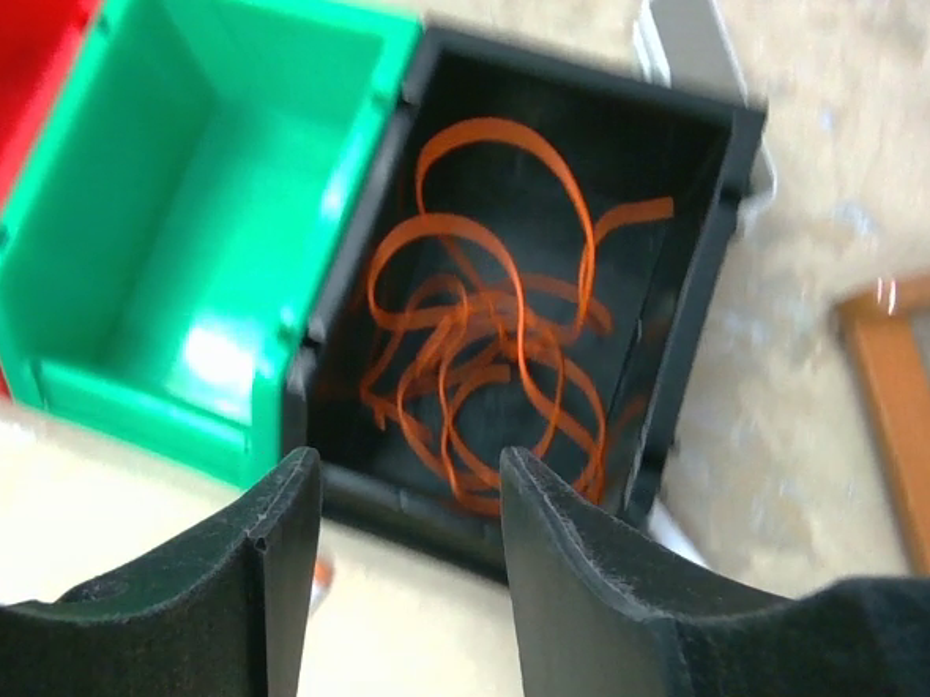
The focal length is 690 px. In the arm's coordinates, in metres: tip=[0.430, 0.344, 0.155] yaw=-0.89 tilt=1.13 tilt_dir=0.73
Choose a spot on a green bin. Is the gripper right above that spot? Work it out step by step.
Green bin: pixel (159, 253)
Spot straight below the gripper: (443, 496)
Gap right in the image ≈ -0.132 m
Gap up in the image ≈ 0.116 m
Image right, in the arm's axes = (cos(yaw), sin(yaw)) = (cos(-0.89), sin(-0.89)) = (0.629, -0.777)
Image up, in the arm's axes = (-sin(yaw), cos(yaw)) = (0.777, 0.629)
Move = gap right × image right + gap up × image up = -0.132 × (0.629, -0.777) + 0.116 × (0.777, 0.629) = (0.007, 0.176) m
New position = tip + move = (0.430, 0.344) + (0.007, 0.176) = (0.437, 0.520) m
Distance to move = √(0.007² + 0.176²) = 0.176 m
Lined up (within 0.02 m)? 0.176 ≥ 0.02, so no
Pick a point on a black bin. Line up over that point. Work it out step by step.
Black bin: pixel (651, 141)
Spot straight below the gripper: (443, 496)
Gap right in the image ≈ 0.078 m
Gap up in the image ≈ 0.122 m
Image right, in the arm's axes = (cos(yaw), sin(yaw)) = (cos(-0.89), sin(-0.89)) = (0.629, -0.777)
Image up, in the arm's axes = (-sin(yaw), cos(yaw)) = (0.777, 0.629)
Move = gap right × image right + gap up × image up = 0.078 × (0.629, -0.777) + 0.122 × (0.777, 0.629) = (0.144, 0.016) m
New position = tip + move = (0.430, 0.344) + (0.144, 0.016) = (0.574, 0.360) m
Distance to move = √(0.144² + 0.016²) = 0.145 m
Lined up before the move (within 0.02 m)? 0.145 ≥ 0.02, so no
